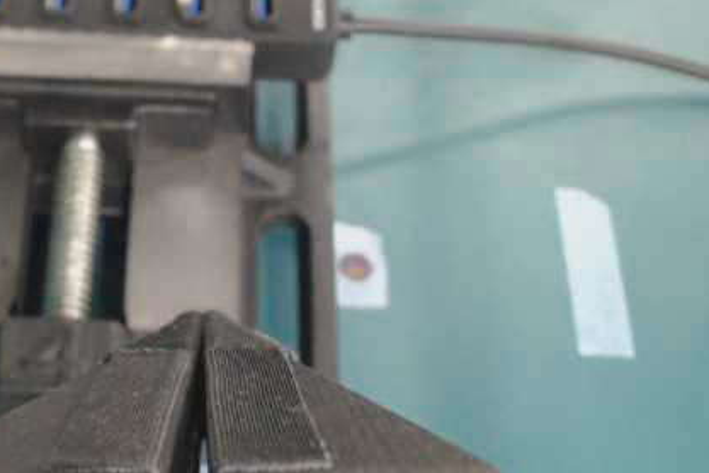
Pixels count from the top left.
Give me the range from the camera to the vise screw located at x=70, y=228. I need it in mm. ~293 mm
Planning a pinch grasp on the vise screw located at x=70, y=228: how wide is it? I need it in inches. ~0.5 in
